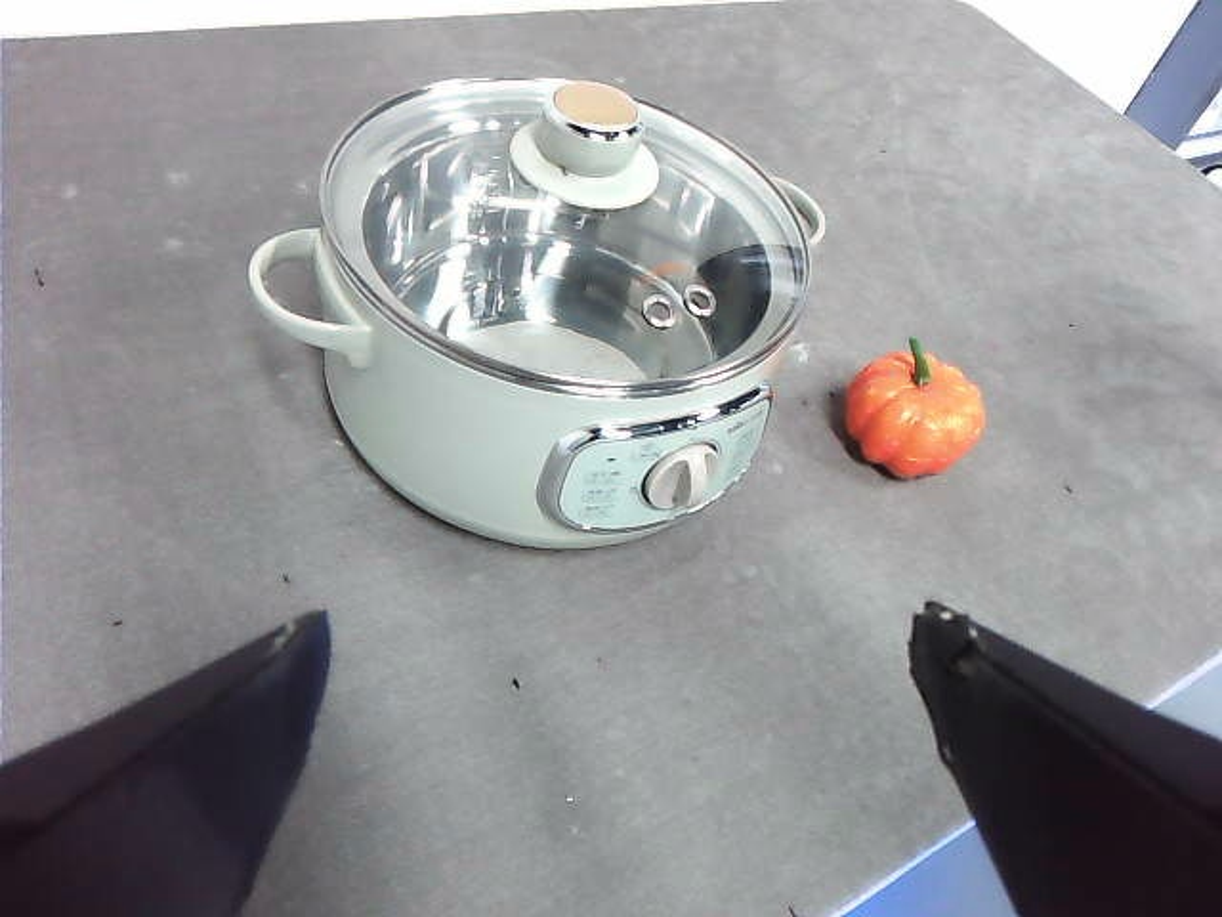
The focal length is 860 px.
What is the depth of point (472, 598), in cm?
44.7
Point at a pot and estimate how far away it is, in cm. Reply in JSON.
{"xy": [562, 277], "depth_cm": 53.2}
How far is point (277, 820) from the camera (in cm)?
11.4
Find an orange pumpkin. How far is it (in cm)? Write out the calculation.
Location: (913, 411)
Edge pixels: (866, 367), (957, 458)
Apparent size = sqrt((957 - 866)^2 + (458 - 367)^2) = 129 px
Physical size: about 7.8 cm
Distance from the camera = focal length * physical size / apparent size = 860 * 7.8 / 129 = 52.0 cm
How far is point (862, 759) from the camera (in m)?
0.431
